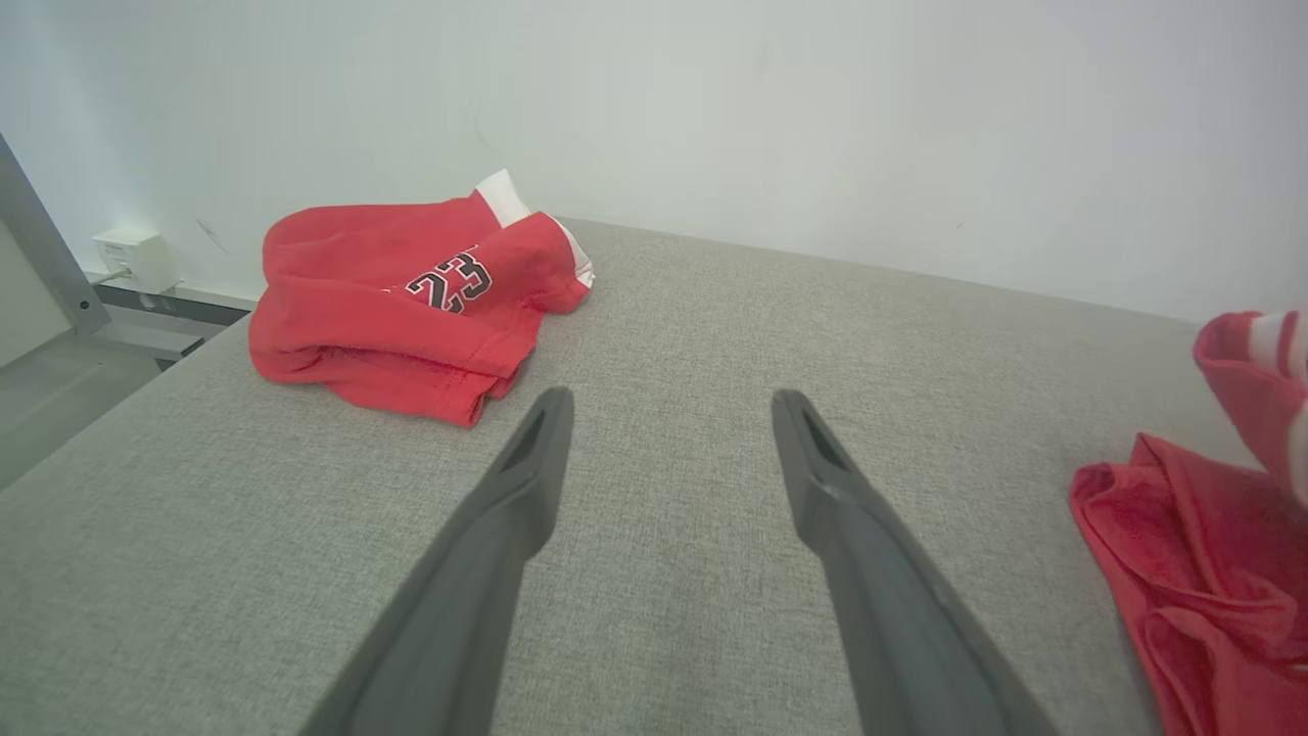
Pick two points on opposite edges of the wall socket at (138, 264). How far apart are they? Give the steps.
Physical span ≈ 10.8 cm
Edge pixels: (124, 229), (150, 293)
Apparent span = sqrt((150 - 124)^2 + (293 - 229)^2) = 69 px
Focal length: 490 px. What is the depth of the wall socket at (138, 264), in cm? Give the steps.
Depth = focal length * physical span / apparent span = 490 * 10.8 / 69 = 76.7 cm
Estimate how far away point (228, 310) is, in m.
0.795
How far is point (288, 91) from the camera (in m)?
0.597
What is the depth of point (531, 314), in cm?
29.0
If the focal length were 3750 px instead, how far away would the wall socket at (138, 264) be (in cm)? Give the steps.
Depth = focal length * physical span / apparent span = 3750 * 10.8 / 69 = 587.0 cm
